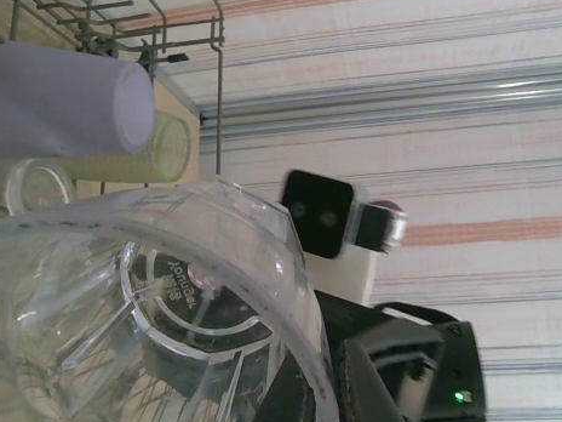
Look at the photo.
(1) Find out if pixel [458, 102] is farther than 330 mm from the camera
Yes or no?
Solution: yes
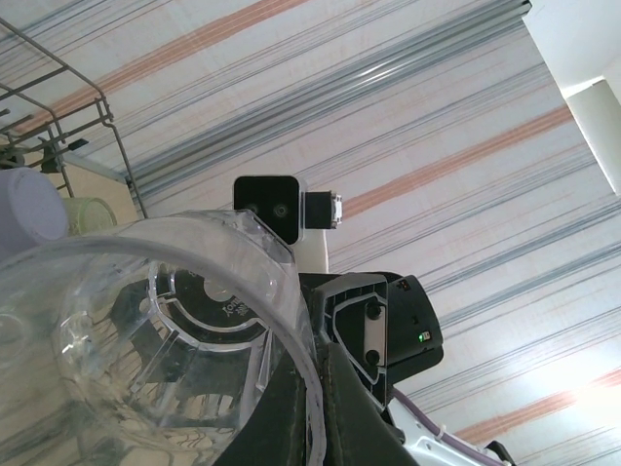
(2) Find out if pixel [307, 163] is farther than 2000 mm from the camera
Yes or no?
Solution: no
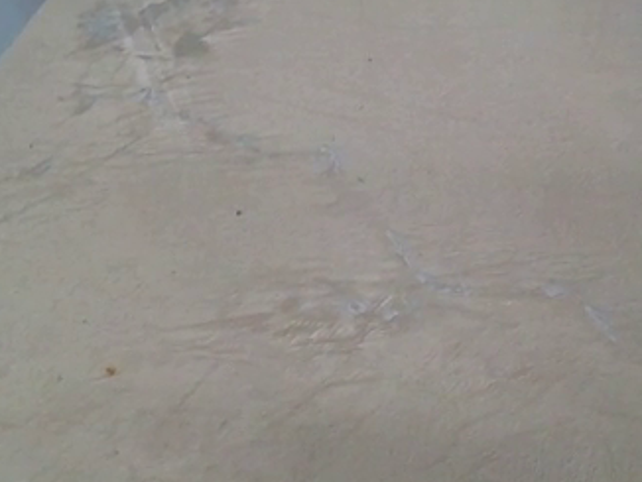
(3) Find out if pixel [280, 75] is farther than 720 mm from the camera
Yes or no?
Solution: no
